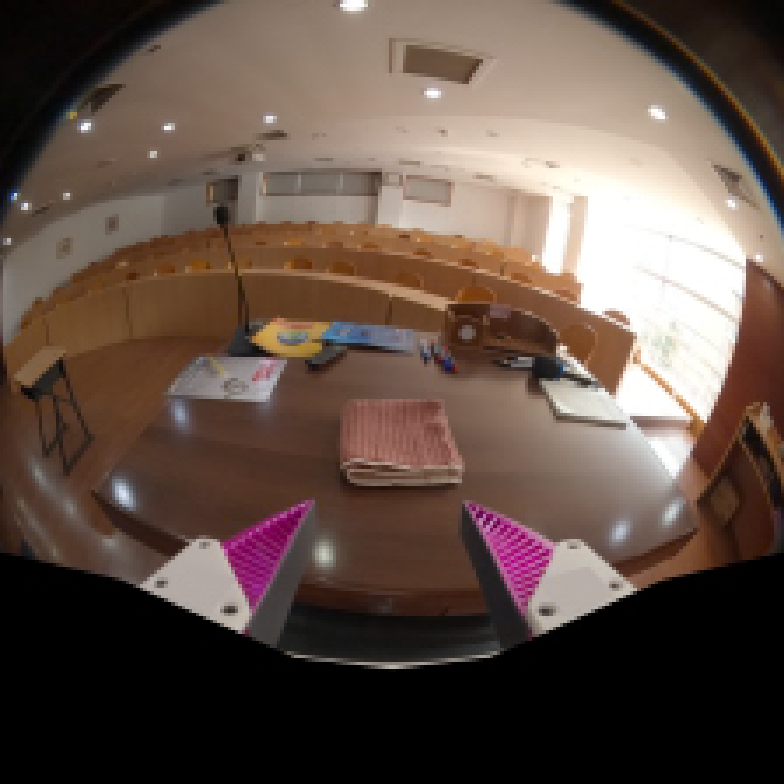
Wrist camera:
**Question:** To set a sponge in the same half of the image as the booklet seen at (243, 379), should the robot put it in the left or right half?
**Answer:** left

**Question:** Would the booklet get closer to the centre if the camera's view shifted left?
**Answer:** yes

